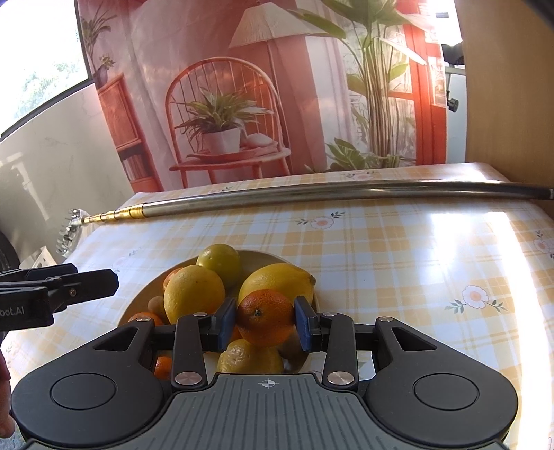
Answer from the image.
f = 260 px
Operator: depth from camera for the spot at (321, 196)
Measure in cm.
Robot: 37.8
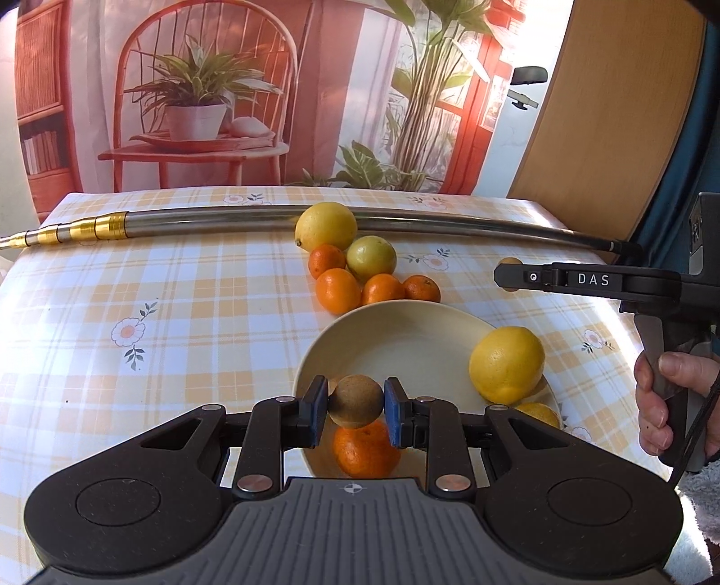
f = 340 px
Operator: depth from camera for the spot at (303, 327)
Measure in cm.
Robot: 27.0
